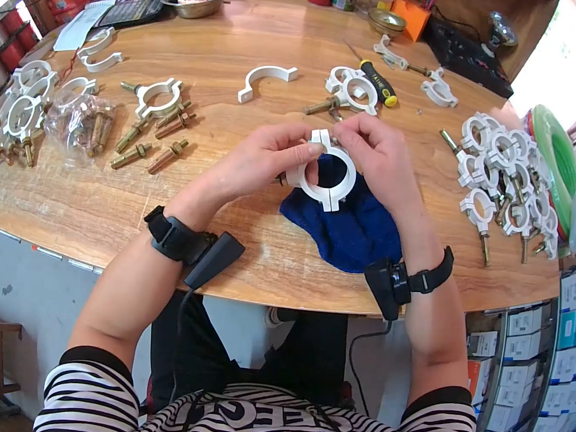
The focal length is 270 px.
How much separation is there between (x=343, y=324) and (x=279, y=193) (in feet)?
1.308

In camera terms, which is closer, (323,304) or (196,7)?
(323,304)

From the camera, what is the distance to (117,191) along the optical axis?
0.302 meters

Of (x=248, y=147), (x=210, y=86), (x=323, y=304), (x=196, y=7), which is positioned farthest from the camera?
(x=196, y=7)

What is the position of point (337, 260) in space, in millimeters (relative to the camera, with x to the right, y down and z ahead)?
(60, 53, 308)

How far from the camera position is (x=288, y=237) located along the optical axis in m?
0.314

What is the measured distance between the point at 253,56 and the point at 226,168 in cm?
31.8

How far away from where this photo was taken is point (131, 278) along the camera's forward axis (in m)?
0.219

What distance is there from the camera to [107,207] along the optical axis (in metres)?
0.292

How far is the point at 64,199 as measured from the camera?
28.4 cm

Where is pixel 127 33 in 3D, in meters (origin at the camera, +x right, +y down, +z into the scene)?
(-0.359, -0.433, 0.427)

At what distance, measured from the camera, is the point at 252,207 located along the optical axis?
0.320m

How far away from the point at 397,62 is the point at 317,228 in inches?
17.48

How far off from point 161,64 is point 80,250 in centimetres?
36.1

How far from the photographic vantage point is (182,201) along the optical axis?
230mm

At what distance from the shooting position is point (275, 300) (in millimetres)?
286

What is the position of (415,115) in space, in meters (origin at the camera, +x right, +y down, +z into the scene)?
(0.245, -0.179, 0.427)

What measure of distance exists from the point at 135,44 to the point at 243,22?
9.92 inches

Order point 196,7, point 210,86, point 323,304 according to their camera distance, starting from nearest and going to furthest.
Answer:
1. point 323,304
2. point 210,86
3. point 196,7

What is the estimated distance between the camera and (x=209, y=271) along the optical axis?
0.260 metres

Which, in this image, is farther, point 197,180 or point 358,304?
point 358,304

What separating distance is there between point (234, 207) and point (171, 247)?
0.103m

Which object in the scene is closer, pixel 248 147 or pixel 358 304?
pixel 248 147
